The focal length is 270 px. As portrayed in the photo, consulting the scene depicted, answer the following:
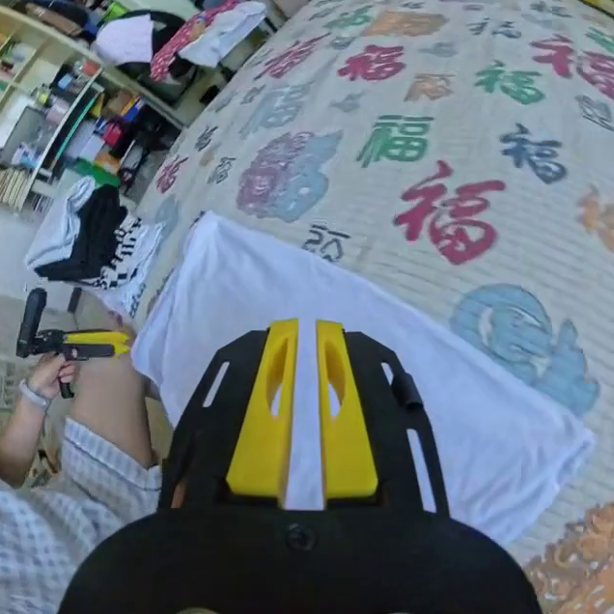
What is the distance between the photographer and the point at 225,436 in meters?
0.07

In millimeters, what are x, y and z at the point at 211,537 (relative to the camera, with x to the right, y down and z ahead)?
(-19, 45, 40)

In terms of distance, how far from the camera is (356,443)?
0.218 feet

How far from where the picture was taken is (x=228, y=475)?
58mm

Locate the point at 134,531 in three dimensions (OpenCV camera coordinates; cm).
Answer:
(-3.7, 4.7, 3.8)

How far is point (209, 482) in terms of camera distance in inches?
2.18

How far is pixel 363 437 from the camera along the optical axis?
0.222 ft

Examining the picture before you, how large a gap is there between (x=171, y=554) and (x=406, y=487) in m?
0.06

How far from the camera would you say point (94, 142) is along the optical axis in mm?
1846

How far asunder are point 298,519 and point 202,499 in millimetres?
24

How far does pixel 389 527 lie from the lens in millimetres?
42

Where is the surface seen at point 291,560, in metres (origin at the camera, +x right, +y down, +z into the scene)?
(-0.003, 0.047, 0.037)

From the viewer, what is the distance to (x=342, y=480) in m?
0.06

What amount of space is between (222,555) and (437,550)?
43mm

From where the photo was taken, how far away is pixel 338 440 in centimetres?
6.7
